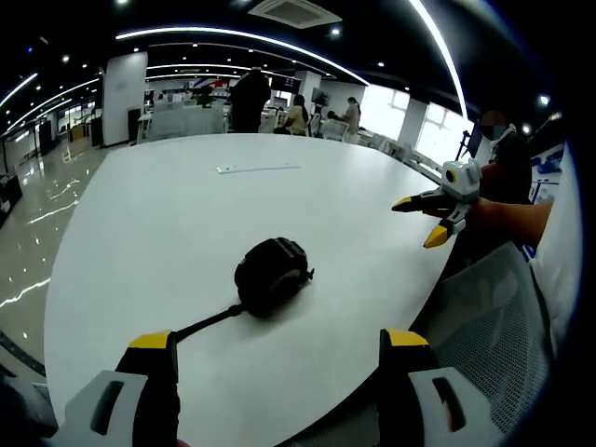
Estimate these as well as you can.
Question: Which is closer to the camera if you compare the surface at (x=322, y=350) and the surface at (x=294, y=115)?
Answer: surface at (x=322, y=350)

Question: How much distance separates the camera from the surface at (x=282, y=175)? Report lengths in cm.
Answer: 59.3

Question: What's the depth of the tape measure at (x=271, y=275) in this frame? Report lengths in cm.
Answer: 19.7

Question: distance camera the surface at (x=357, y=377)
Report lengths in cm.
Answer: 17.9

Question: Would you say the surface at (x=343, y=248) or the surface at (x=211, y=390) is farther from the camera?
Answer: surface at (x=343, y=248)

